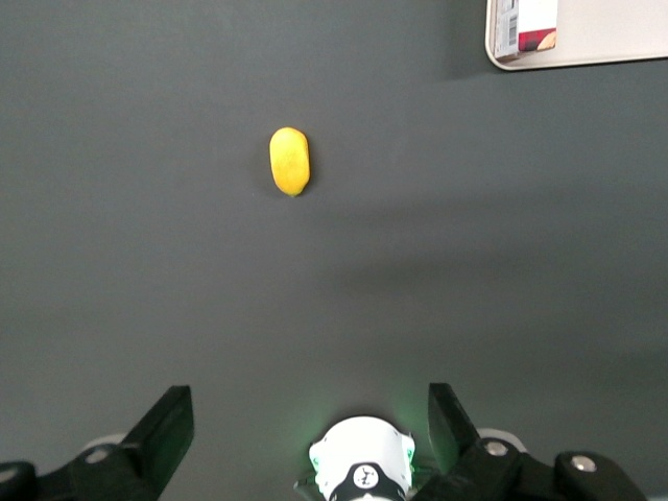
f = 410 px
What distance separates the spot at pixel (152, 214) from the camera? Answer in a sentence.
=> Seen from the camera, the spot at pixel (152, 214) lies at a depth of 50.3 cm.
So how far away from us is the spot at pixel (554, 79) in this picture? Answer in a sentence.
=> The spot at pixel (554, 79) has a depth from the camera of 45.4 cm.
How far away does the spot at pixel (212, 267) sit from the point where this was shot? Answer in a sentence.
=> The camera is separated from the spot at pixel (212, 267) by 53.5 cm.
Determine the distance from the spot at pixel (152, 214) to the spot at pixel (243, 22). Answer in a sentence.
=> The Euclidean distance from the spot at pixel (152, 214) to the spot at pixel (243, 22) measures 24.8 cm.
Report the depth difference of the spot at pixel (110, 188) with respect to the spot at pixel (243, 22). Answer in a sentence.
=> The extra depth of the spot at pixel (110, 188) over the spot at pixel (243, 22) is 6.5 cm.
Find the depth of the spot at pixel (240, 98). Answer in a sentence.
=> The distance between the lens and the spot at pixel (240, 98) is 45.1 cm.
